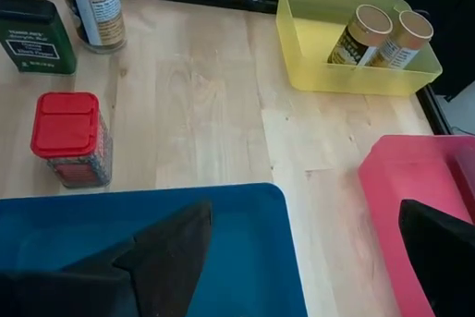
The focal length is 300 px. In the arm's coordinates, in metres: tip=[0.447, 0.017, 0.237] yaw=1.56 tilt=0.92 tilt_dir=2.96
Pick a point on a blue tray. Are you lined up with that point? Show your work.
Blue tray: at (41, 231)
Going straight down, the gripper lands at: (237, 293)
Error right in the image ≈ -0.193 m
Error up in the image ≈ 0.045 m
Image right, in the arm's axes = (cos(yaw), sin(yaw)) = (cos(1.56), sin(1.56)) = (0.011, 1.000)
Image up, in the arm's axes = (-sin(yaw), cos(yaw)) = (-1.000, 0.011)
Move = error right * image right + error up * image up = -0.193 * (0.011, 1.000) + 0.045 * (-1.000, 0.011) = (-0.047, -0.193) m
Target = tip + move = (0.447, 0.017) + (-0.047, -0.193) = (0.400, -0.176) m
Distance to move = sqrt((-0.047)^2 + (-0.193)^2) = 0.199 m
Lined up (within 0.02 m)? 0.199 >= 0.02, so no
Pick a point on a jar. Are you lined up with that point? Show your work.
Jar: at (71, 140)
Going straight down, the gripper lands at: (237, 293)
Error right in the image ≈ -0.161 m
Error up in the image ≈ 0.104 m
Image right, in the arm's axes = (cos(yaw), sin(yaw)) = (cos(1.56), sin(1.56)) = (0.011, 1.000)
Image up, in the arm's axes = (-sin(yaw), cos(yaw)) = (-1.000, 0.011)
Move = error right * image right + error up * image up = -0.161 * (0.011, 1.000) + 0.104 * (-1.000, 0.011) = (-0.106, -0.160) m
Target = tip + move = (0.447, 0.017) + (-0.106, -0.160) = (0.341, -0.143) m
Distance to move = sqrt((-0.106)^2 + (-0.160)^2) = 0.192 m
Lined up (within 0.02 m)? 0.192 >= 0.02, so no
